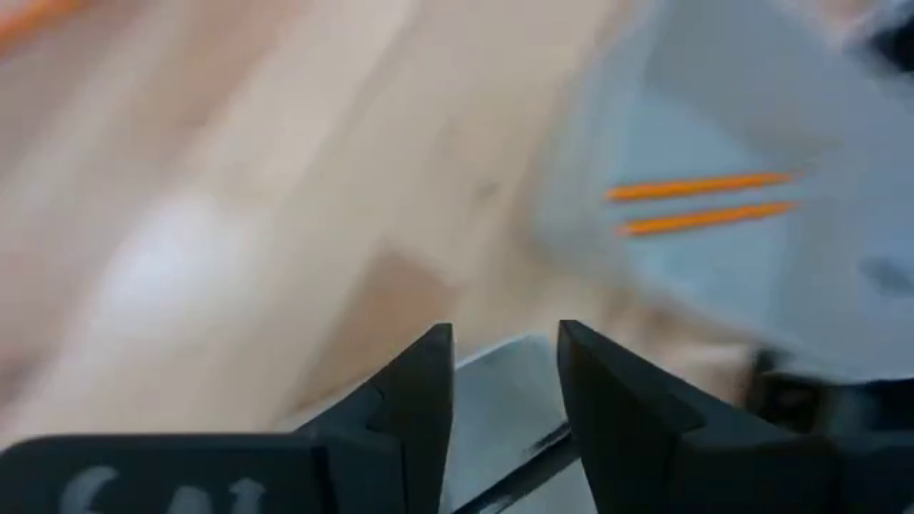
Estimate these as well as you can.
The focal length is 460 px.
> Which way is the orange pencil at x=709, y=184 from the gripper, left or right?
right
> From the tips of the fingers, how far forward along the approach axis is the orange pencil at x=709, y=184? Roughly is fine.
19 centimetres
